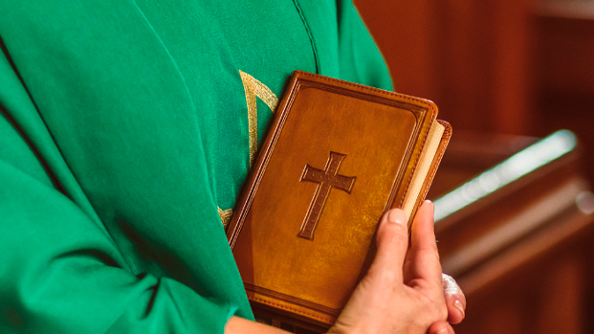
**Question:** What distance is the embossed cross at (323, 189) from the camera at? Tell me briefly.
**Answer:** Maybe 26.8 inches.

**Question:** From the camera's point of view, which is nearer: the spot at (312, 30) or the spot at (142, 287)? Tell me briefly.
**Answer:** It looks like the spot at (142, 287) is nearer.

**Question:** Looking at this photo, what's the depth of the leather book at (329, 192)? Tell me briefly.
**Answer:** It's roughly 26.7 inches from the lens.

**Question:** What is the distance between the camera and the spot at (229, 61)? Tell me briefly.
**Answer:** Depth: 26.6 inches.

